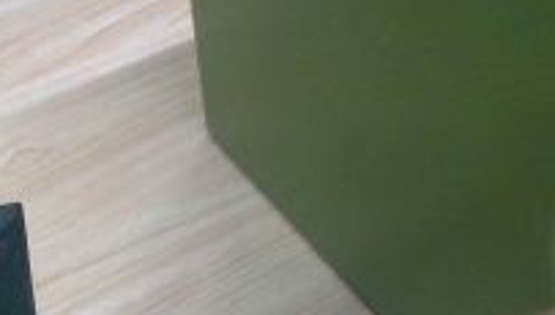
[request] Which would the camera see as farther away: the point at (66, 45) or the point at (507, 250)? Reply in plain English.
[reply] Of the point at (66, 45) and the point at (507, 250), the more remote from the camera is the point at (66, 45).
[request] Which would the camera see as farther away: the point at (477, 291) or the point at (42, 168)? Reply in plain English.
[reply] Of the point at (477, 291) and the point at (42, 168), the more remote from the camera is the point at (42, 168).
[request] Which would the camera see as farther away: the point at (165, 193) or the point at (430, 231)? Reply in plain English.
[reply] Of the point at (165, 193) and the point at (430, 231), the more remote from the camera is the point at (165, 193).
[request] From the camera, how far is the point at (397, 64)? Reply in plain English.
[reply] The point at (397, 64) has a depth from the camera of 128 mm.
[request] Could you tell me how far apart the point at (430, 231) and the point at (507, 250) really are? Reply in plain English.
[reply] Between the point at (430, 231) and the point at (507, 250), the distance is 23 mm.
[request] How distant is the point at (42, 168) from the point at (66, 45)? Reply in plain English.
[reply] Measured point to point, the point at (66, 45) and the point at (42, 168) are 82 mm apart.
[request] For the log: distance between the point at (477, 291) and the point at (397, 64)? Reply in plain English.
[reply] A string stretched from the point at (477, 291) to the point at (397, 64) would measure 55 mm.
